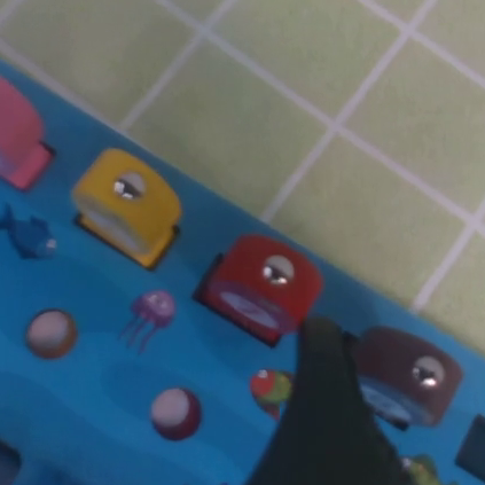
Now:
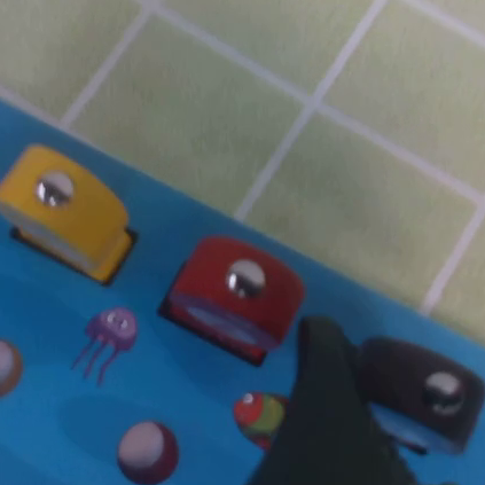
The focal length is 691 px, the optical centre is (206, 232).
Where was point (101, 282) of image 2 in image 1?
[146, 267]
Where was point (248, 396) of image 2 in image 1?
[263, 372]
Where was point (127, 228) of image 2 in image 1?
[175, 223]
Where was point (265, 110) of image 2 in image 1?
[293, 129]
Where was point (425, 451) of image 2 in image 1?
[407, 425]
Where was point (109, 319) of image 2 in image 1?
[151, 299]
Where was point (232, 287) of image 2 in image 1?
[267, 276]
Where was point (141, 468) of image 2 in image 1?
[169, 426]
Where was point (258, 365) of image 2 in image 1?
[273, 346]
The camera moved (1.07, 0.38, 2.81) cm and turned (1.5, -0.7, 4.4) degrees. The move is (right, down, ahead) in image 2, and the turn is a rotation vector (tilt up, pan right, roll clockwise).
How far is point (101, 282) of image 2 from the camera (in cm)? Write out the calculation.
Same point in image 1: (146, 267)
Lens distortion: small
Corrected for the turn = (146, 267) rotated by (-1.5, 0.7, -4.4) degrees = (158, 289)
Parallax in x = 158 - 101 = 57 px
Pixels from centre = 158 - 206 = -48 px
Depth = (focal length · move right - pixels from centre · move ahead) / parallax = (691 · 1.07 - (-48) · 2.81) / 57 = (739.37 - (-134.88)) / 57 = 874.25 / 57 = 15.3 cm
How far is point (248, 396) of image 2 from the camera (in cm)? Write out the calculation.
Same point in image 1: (263, 372)
Lens distortion: small
Corrected for the turn = (263, 372) rotated by (-1.5, 0.7, -4.4) degrees = (283, 386)
Parallax in x = 283 - 248 = 35 px
Pixels from centre = 283 - 206 = 77 px
Depth = (focal length · move right - pixels from centre · move ahead) / parallax = (691 · 1.07 - 77 · 2.81) / 35 = (739.37 - 216.37) / 35 = 523 / 35 = 14.9 cm
